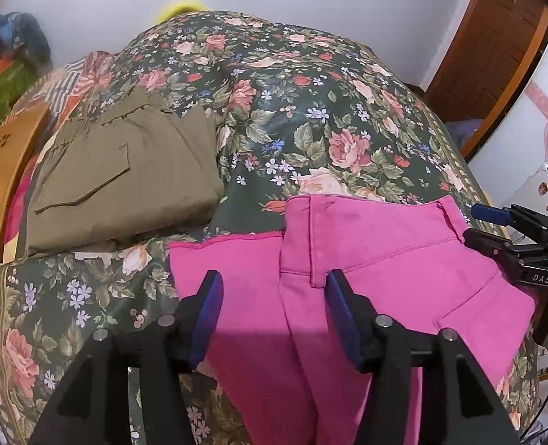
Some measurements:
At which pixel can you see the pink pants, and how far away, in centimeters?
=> (369, 260), 13.2 centimetres
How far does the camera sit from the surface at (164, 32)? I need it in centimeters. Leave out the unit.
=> 37.4
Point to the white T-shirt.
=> White T-shirt not found.
